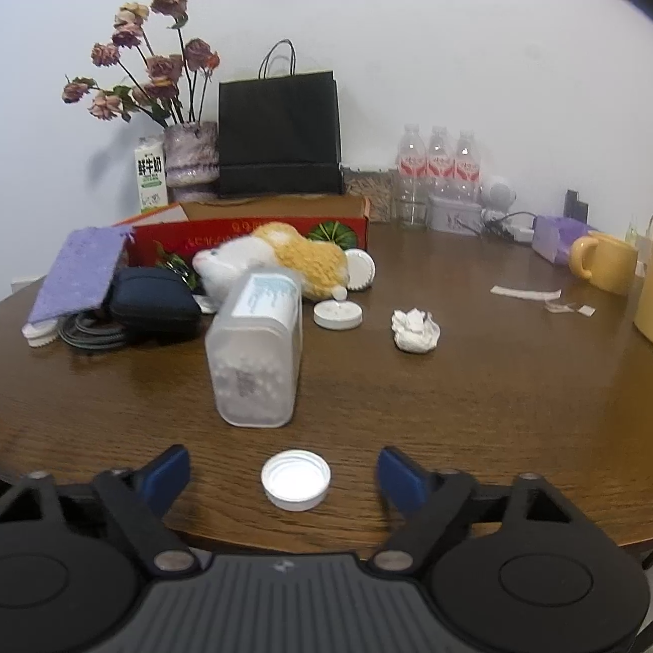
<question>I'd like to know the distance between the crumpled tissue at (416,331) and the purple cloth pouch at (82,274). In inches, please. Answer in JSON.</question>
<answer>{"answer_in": 12.8}</answer>
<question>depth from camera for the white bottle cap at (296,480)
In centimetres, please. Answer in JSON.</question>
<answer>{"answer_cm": 15.8}</answer>
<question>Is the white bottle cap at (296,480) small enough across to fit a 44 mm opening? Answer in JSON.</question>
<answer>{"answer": true}</answer>
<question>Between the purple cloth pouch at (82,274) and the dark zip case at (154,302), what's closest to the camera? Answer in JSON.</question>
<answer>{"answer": "dark zip case"}</answer>
